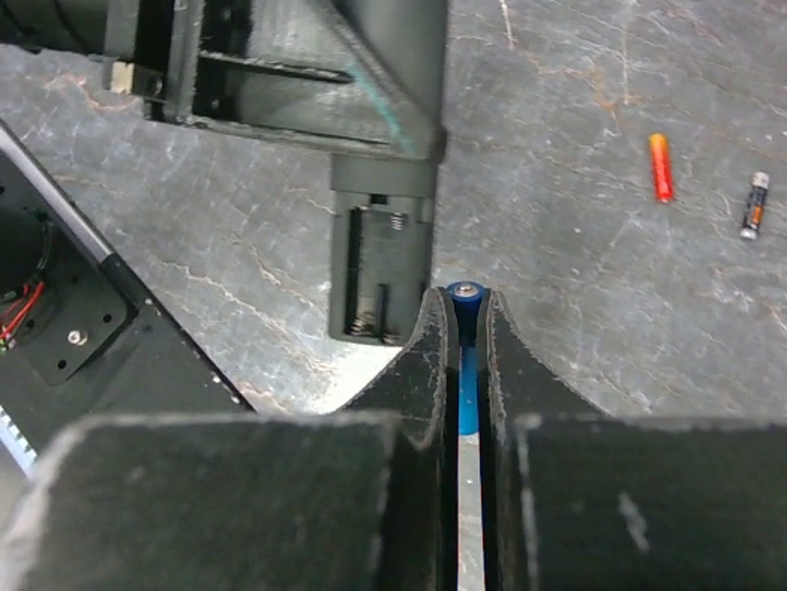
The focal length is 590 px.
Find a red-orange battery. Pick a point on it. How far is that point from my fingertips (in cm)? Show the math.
Where the fingertips would meet: pixel (468, 303), depth ≈ 14.9 cm
Red-orange battery: pixel (657, 141), depth ≈ 36.8 cm
Forward = object depth - fingertip depth = 36.8 - 14.9 = 21.9 cm
Right of the fingertips ≈ 11.5 cm
Down from the fingertips ≈ -7.5 cm
Distance = √(forward² + right² + down²) = √(21.9² + 11.5² + (-7.5)²) = 25.8 cm
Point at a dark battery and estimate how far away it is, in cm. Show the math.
Position in the image: (754, 209)
Edge pixels: (747, 239), (763, 172)
Apparent size = √((763 - 747)² + (239 - 172)²) = 69 px
Real size ≈ 4.3 cm
Depth = focal length · real size / apparent size = 590 · 4.3 / 69 = 36.8 cm
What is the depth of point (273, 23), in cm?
19.9
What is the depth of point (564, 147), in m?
0.385
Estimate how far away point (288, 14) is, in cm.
19.8
